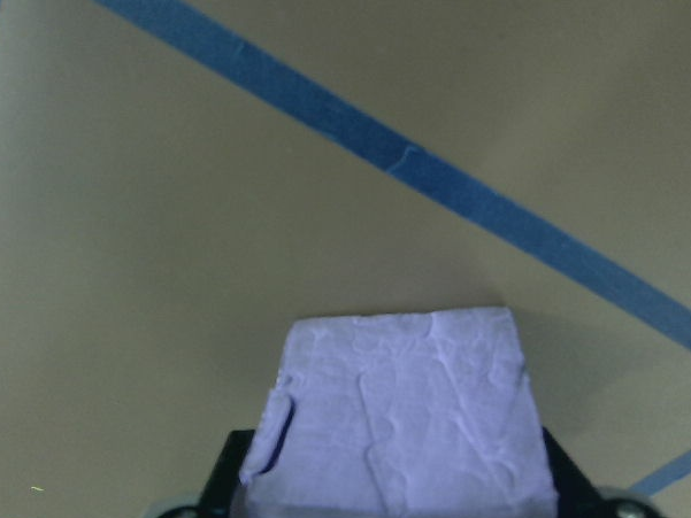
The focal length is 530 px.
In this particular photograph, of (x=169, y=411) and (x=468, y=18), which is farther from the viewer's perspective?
(x=169, y=411)

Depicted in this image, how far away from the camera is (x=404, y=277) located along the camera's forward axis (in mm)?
147

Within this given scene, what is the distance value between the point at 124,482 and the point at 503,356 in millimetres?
164

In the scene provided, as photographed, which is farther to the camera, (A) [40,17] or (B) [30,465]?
(B) [30,465]

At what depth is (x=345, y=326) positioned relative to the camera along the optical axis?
15.0 cm

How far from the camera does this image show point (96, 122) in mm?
129

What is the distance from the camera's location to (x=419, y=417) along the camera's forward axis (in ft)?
0.385

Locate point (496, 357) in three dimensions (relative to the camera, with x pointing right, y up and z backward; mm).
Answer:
(36, -24, -128)

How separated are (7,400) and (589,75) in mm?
208

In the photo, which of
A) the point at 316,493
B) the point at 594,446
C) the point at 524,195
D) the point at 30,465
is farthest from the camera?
the point at 30,465

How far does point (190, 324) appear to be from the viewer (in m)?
0.162

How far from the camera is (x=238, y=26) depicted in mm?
114

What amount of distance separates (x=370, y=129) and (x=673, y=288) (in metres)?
0.093

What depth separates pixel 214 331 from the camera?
0.535ft

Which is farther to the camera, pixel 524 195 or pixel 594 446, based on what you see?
pixel 594 446

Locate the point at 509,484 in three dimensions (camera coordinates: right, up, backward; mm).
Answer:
(32, -44, -103)

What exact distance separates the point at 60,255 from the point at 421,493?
0.117 m

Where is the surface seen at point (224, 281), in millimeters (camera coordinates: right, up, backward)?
(-35, -7, -152)

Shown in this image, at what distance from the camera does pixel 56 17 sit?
0.116 meters

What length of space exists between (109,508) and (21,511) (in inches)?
1.66

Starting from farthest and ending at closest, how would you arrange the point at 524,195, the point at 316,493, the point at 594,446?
the point at 594,446 > the point at 524,195 > the point at 316,493

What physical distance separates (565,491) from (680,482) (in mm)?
103

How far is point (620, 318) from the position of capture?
14.9 centimetres
